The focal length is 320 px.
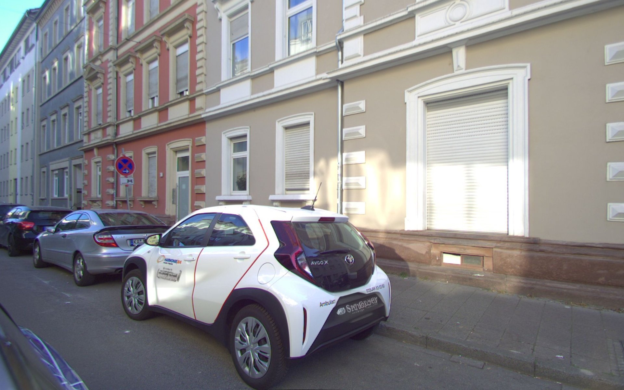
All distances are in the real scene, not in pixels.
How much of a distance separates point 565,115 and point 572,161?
67 centimetres

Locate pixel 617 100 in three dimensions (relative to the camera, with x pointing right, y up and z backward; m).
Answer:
(4.25, 1.24, -4.45)

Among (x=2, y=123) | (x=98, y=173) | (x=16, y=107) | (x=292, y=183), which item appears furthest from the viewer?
(x=2, y=123)

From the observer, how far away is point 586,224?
461 cm

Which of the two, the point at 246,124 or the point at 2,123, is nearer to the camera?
the point at 246,124

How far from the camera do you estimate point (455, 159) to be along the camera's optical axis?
5974 mm

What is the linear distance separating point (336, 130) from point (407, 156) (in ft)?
6.34

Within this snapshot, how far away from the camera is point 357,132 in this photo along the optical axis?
691 centimetres

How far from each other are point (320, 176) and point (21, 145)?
3197cm

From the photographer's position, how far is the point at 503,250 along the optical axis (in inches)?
204

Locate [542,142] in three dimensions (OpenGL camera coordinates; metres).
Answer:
(3.60, 0.76, -4.96)

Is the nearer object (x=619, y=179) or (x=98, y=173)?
(x=619, y=179)

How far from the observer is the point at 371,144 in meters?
6.78

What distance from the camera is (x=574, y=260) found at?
15.0ft

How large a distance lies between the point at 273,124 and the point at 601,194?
6.92m

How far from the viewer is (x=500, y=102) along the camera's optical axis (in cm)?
557

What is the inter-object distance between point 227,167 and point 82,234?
15.7ft

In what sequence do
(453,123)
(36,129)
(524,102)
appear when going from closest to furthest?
(524,102) < (453,123) < (36,129)

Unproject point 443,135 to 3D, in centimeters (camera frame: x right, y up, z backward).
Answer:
(259, 107, -615)

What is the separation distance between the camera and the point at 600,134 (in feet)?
14.9

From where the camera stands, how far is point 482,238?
17.7 feet

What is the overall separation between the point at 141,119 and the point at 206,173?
5321 mm

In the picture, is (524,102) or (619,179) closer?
(619,179)
